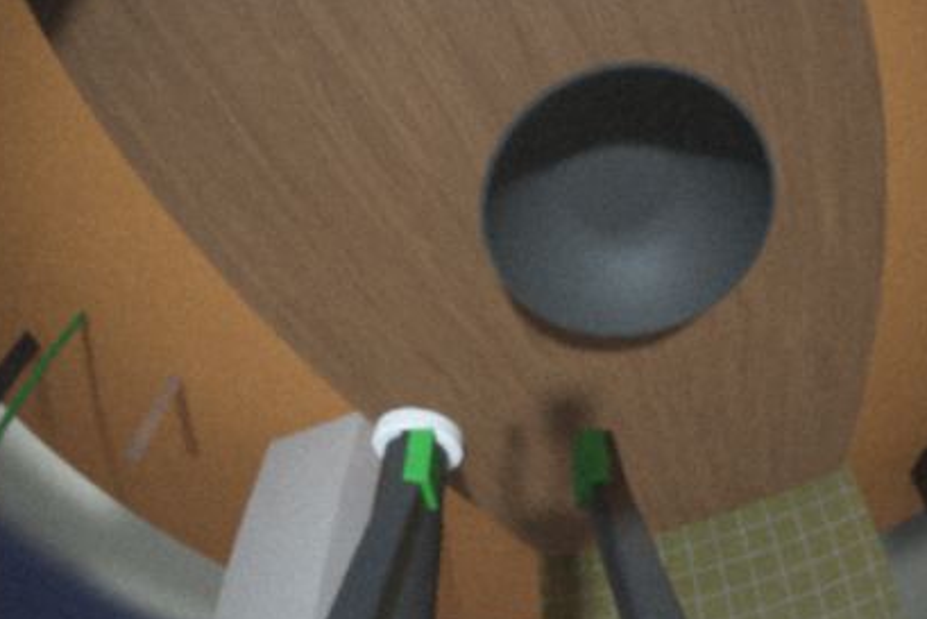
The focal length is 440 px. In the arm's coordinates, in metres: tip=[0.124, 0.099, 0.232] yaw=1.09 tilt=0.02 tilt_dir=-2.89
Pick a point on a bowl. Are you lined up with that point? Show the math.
Bowl: at (626, 198)
Going straight down, the gripper lands at: (511, 211)
Gap right in the image ~ 0.071 m
Gap up in the image ~ 0.001 m
Image right, in the arm's axes = (cos(yaw), sin(yaw)) = (cos(1.09), sin(1.09)) = (0.462, 0.887)
Image up, in the arm's axes = (-sin(yaw), cos(yaw)) = (-0.887, 0.462)
Move = gap right * image right + gap up * image up = 0.071 * (0.462, 0.887) + 0.001 * (-0.887, 0.462) = (0.032, 0.063) m
Goal = tip + move = (0.124, 0.099) + (0.032, 0.063) = (0.156, 0.162) m
Distance to move = sqrt(0.032**2 + 0.063**2) = 0.071 m
Lined up (within 0.02 m)? 0.071 >= 0.02, so no
